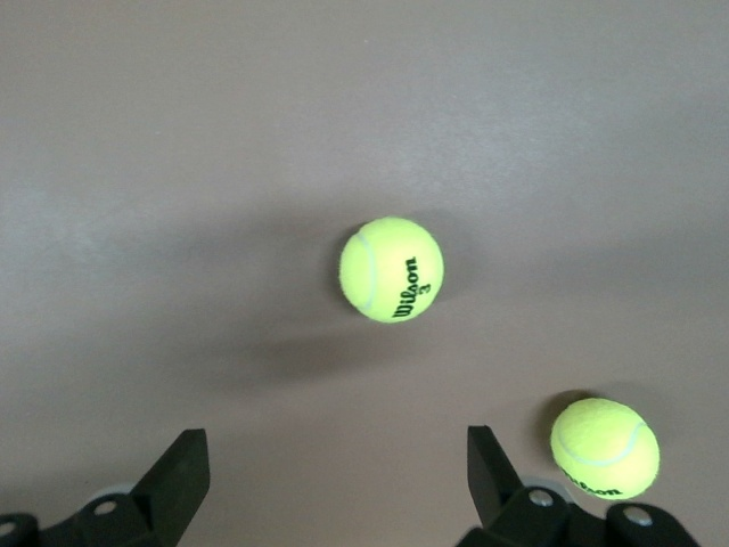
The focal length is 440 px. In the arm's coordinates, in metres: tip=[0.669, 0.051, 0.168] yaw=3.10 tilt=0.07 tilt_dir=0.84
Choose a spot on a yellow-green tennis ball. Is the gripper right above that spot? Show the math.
Yellow-green tennis ball: pixel (604, 443)
Where the gripper would land: (360, 315)
Error right in the picture ~ 0.164 m
Error up in the picture ~ -0.075 m
Picture right, in the arm's axes = (cos(yaw), sin(yaw)) = (cos(3.10), sin(3.10)) = (-0.999, 0.042)
Picture up, in the arm's axes = (-sin(yaw), cos(yaw)) = (-0.042, -0.999)
Move = error right * picture right + error up * picture up = 0.164 * (-0.999, 0.042) + (-0.075) * (-0.042, -0.999) = (-0.161, 0.082) m
Target = tip + move = (0.669, 0.051) + (-0.161, 0.082) = (0.508, 0.133) m
Length of the move = sqrt((-0.161)**2 + 0.082**2) = 0.181 m
Lined up (within 0.02 m)? 0.181 >= 0.02, so no
